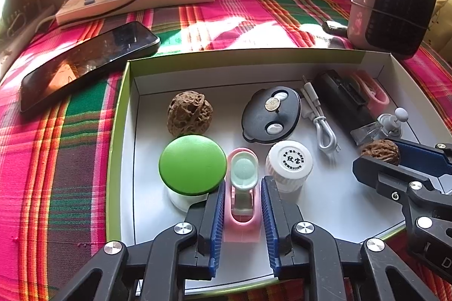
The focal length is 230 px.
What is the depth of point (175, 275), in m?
0.056
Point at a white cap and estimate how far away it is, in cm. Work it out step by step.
Location: (288, 163)
Edges: (273, 145), (303, 181)
Size in the image = sqrt((303 - 273)**2 + (181 - 145)**2) = 47 px
True size ~ 2.7 cm
Distance = focal length * true size / size in the image = 230 * 2.7 / 47 = 13.2 cm
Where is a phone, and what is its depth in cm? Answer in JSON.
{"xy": [105, 53], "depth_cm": 19.3}
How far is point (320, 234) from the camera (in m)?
0.074
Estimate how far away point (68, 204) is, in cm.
11.2
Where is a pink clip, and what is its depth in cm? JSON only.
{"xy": [378, 100], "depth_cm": 17.0}
